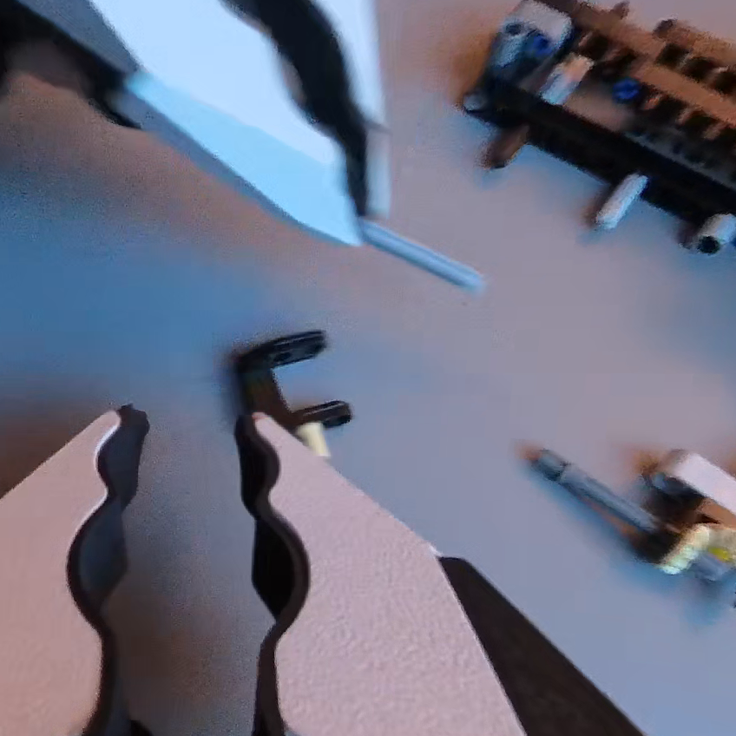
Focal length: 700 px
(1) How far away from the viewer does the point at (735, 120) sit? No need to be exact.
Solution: 21 cm.
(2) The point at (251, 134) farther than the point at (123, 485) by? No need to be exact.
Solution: 3 cm.
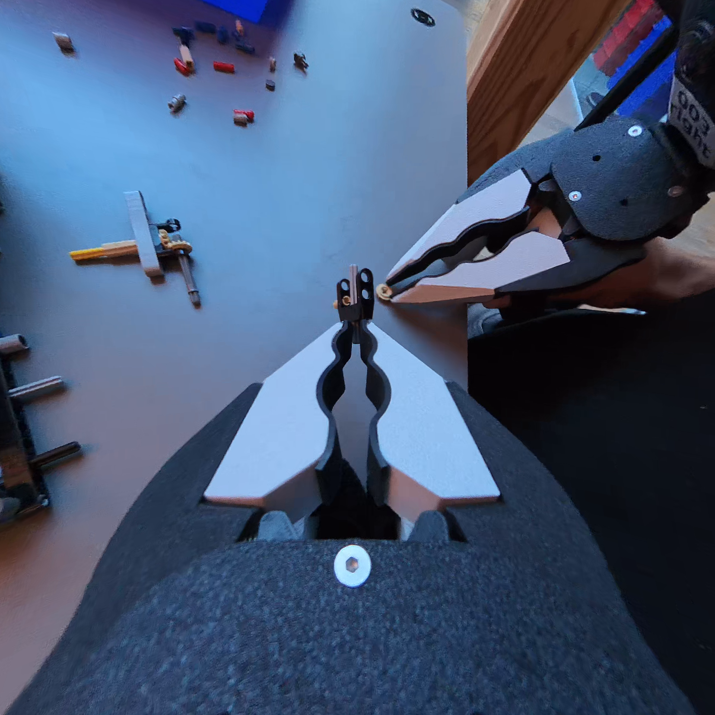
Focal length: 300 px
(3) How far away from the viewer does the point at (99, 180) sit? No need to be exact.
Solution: 18 cm.
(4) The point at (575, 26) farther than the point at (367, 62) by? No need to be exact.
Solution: 20 cm.
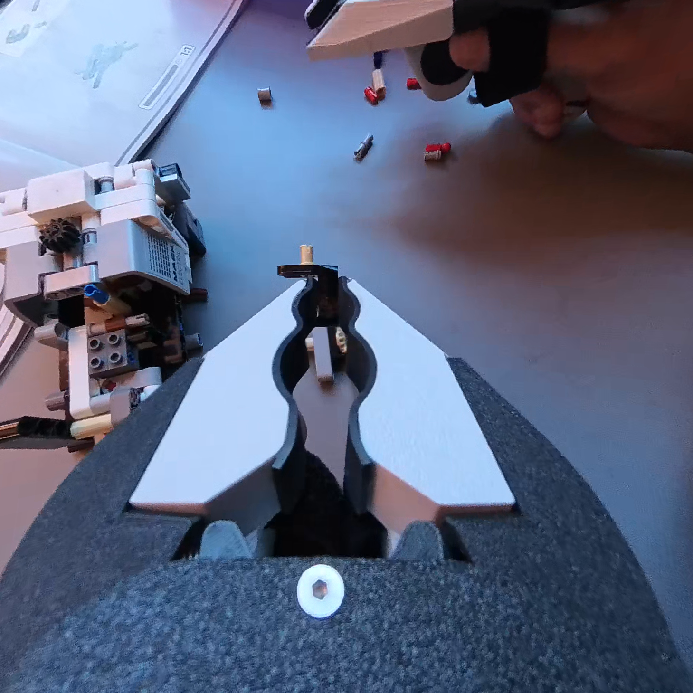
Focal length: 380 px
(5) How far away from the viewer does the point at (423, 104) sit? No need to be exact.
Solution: 24 cm.
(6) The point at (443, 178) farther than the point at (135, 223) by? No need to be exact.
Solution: 8 cm.
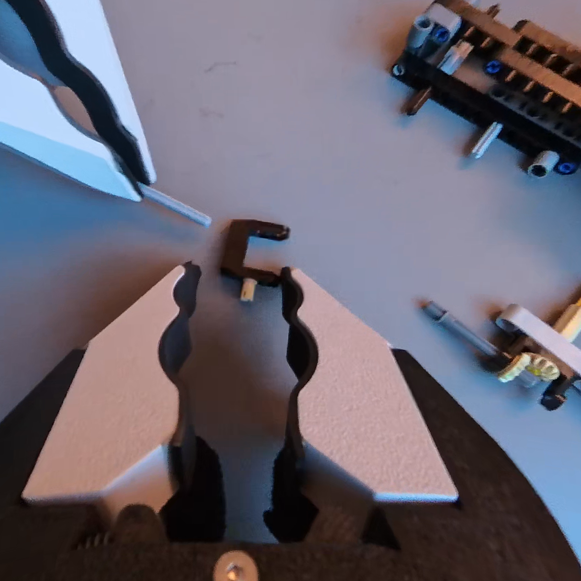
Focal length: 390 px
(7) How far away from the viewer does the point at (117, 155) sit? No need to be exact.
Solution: 13 cm.
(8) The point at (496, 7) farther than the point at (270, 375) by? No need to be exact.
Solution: 5 cm.
